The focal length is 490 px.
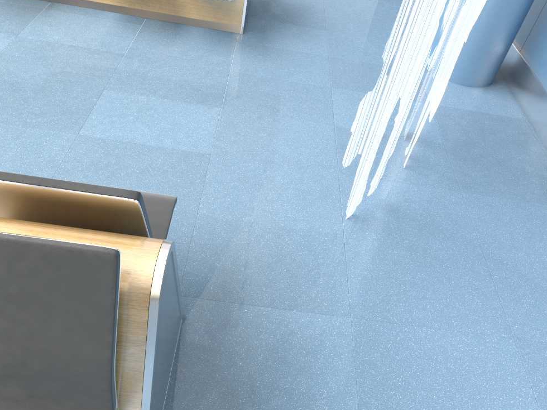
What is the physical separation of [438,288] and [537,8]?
2.76 metres

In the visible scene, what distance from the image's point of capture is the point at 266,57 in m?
3.76

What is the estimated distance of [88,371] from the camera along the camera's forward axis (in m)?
1.16

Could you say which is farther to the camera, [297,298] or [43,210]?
[297,298]

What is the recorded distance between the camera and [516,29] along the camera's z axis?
3669mm

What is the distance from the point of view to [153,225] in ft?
5.91

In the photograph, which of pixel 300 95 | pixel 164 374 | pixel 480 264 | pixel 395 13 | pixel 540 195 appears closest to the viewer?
pixel 164 374

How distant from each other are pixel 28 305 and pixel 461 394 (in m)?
1.62

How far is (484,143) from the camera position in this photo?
3336 millimetres

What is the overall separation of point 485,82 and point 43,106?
3.23 meters

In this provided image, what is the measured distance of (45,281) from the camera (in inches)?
42.3

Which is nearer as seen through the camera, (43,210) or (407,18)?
(43,210)

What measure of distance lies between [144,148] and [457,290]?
1.78 meters

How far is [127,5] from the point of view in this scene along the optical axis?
3.89m

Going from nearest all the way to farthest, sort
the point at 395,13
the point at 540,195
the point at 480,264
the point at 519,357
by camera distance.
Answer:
the point at 519,357 < the point at 480,264 < the point at 540,195 < the point at 395,13

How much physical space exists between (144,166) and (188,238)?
1.85 feet

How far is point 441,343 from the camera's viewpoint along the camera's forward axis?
2.10m

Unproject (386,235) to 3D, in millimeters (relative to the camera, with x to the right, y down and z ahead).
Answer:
(579, 154, 2535)

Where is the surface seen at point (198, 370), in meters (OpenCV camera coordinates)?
(-0.28, 0.62, 1.85)

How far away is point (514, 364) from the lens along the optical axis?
208cm

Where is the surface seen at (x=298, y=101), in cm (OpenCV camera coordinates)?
(17, -70, 336)

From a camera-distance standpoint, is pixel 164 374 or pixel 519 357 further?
pixel 519 357

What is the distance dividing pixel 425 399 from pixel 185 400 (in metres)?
0.91
